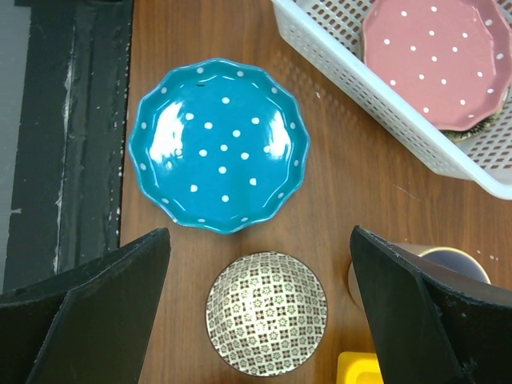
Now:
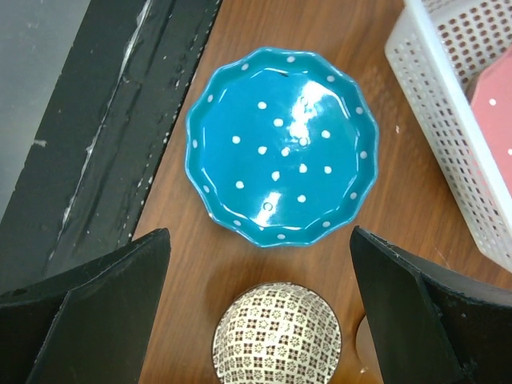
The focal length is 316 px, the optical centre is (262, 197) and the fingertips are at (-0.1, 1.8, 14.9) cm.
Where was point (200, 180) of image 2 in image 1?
[158, 195]
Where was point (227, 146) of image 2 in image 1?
[172, 159]
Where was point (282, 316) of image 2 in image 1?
[272, 290]
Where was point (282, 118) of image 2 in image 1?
[210, 120]
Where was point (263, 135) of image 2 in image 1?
[200, 140]
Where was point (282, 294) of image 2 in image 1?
[263, 269]
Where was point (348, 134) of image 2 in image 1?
[274, 113]
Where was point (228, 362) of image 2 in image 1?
[231, 344]
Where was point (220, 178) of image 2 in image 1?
[174, 188]
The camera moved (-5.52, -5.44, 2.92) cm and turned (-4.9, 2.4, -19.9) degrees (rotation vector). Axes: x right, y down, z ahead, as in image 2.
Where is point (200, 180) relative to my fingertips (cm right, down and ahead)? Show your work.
Same point in image 1: (158, 195)
Lens distortion: small
Without the rotation = (158, 195) rotated by (4.9, -2.4, 19.9) degrees = (154, 130)
Parallax in y = 130 − 180 = -50 px
Pixels from centre = 130 − 197 = -67 px
Depth = (focal length × move down − pixels from centre × move ahead) ÷ parallax = (316 × (-5.44) − (-67) × 2.92) ÷ (-50) = (-1719.04 − (-195.64)) ÷ (-50) = -1523.4 ÷ (-50) = 30.5 cm
Right of the camera = (x − centre x) × depth ÷ focal length = (200 − 262) × 30.5 ÷ 316 = -6.0 cm
Down from the camera = (y − centre y) × depth ÷ focal length = (180 − 197) × 30.5 ÷ 316 = -1.6 cm
From the fingertips = (right, down, depth) − fingertips = (-6.0, -1.6, 30.5) − (-0.1, 1.8, 14.9) = (-5.9, -3.4, 15.6) cm
Between the fingers? no
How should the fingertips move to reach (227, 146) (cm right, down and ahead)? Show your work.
Same point in image 1: (172, 159)
Lens distortion: small
Without the rotation = (172, 159) rotated by (4.9, -2.4, 19.9) degrees = (180, 99)
Parallax in x = 180 − 227 = -47 px
Pixels from centre = 180 − 262 = -82 px
Depth = (focal length × move right − pixels from centre × move ahead) ÷ parallax = (316 × (-5.52) − (-82) × 2.92) ÷ (-47) = (-1744.32 − (-239.44)) ÷ (-47) = -1504.88 ÷ (-47) = 32.0 cm
Right of the camera = (x − centre x) × depth ÷ focal length = (227 − 262) × 32.0 ÷ 316 = -3.5 cm
Down from the camera = (y − centre y) × depth ÷ focal length = (146 − 197) × 32.0 ÷ 316 = -5.2 cm
From the fingertips = (right, down, depth) − fingertips = (-3.5, -5.2, 32.0) − (-0.1, 1.8, 14.9) = (-3.4, -7.0, 17.1) cm
Between the fingers? no
